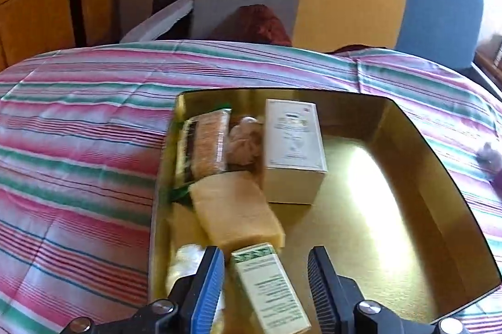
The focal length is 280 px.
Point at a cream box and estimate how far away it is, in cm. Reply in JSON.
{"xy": [293, 143], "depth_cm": 24.8}
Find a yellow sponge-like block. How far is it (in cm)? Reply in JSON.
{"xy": [237, 214], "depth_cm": 21.5}
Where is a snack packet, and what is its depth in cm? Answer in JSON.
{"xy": [207, 145], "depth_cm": 26.7}
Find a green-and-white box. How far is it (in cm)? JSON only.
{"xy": [269, 294], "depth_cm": 17.6}
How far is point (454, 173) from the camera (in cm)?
34.6
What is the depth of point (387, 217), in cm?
27.3
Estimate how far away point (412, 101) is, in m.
0.470
